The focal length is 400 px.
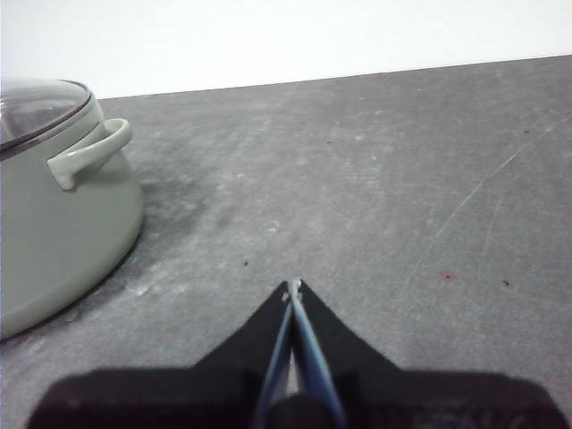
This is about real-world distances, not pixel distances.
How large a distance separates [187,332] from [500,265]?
22.9 cm

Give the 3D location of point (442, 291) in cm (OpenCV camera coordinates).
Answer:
(10.4, 5.4, 28.0)

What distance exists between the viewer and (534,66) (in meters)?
0.623

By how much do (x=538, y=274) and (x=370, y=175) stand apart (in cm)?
19.2

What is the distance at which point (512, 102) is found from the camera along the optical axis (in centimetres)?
52.6

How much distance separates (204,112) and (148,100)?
7.55 inches

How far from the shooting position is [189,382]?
0.180ft

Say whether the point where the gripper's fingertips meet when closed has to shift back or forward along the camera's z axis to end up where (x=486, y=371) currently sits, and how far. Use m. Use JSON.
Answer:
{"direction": "forward", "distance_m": 0.094}

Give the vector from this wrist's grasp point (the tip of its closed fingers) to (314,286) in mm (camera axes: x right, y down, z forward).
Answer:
(16, 29, 171)

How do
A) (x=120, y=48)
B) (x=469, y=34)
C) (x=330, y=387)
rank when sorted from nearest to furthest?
(x=330, y=387)
(x=469, y=34)
(x=120, y=48)

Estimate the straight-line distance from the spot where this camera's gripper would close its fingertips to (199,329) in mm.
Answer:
178

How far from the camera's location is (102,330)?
0.995 ft

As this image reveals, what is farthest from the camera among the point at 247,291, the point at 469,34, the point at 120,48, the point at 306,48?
the point at 120,48

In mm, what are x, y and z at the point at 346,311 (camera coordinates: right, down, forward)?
(37, 68, 279)

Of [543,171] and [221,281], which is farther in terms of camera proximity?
[543,171]

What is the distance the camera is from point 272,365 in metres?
0.084

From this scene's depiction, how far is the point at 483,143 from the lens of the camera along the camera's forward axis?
1.460 ft

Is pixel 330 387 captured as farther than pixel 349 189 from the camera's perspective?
No

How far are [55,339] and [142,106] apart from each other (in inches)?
23.33

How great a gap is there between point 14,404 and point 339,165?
0.355 metres

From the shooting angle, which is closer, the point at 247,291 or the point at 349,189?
the point at 247,291

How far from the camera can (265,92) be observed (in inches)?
29.59

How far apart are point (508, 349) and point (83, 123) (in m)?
0.329

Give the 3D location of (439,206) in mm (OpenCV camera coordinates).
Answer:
(131, -6, 362)

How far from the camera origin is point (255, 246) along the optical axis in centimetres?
35.9

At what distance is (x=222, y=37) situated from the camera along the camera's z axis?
764 millimetres

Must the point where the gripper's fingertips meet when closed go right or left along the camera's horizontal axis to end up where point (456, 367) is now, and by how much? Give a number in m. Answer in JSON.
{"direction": "right", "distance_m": 0.094}
